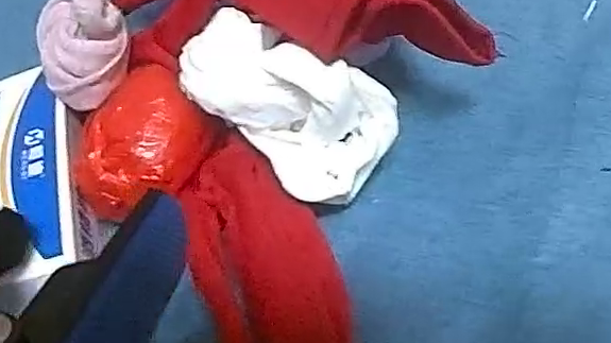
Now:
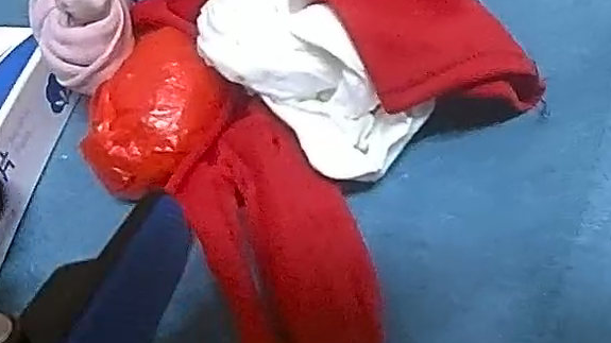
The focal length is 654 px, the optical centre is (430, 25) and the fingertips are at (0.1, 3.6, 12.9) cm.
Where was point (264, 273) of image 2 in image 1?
[244, 289]
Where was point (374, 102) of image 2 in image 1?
[344, 130]
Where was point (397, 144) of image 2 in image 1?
[365, 169]
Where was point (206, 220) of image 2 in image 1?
[192, 240]
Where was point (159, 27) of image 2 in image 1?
[147, 64]
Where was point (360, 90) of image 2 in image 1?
[329, 120]
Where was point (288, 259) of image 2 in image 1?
[265, 277]
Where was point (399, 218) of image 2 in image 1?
[369, 238]
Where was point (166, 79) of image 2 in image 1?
[153, 113]
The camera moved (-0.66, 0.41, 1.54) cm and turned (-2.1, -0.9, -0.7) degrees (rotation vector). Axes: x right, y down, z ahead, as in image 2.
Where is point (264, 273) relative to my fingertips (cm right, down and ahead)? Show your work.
Same point in image 1: (244, 289)
Lens distortion: too large to triangulate
Depth ≈ 15.3 cm
Right of the camera ≈ -4.2 cm
Down from the camera ≈ 6.3 cm
From the fingertips = (right, down, depth) − fingertips = (-4.2, 6.3, 15.3) − (0.1, 3.6, 12.9) = (-4.3, 2.7, 2.4) cm
Between the fingers? no
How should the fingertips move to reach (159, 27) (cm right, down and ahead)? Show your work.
Same point in image 1: (147, 64)
Lens distortion: too large to triangulate
Depth ≈ 20.7 cm
Right of the camera ≈ -9.1 cm
Down from the camera ≈ 0.0 cm
From the fingertips = (right, down, depth) − fingertips = (-9.1, 0.0, 20.7) − (0.1, 3.6, 12.9) = (-9.2, -3.6, 7.8) cm
Between the fingers? no
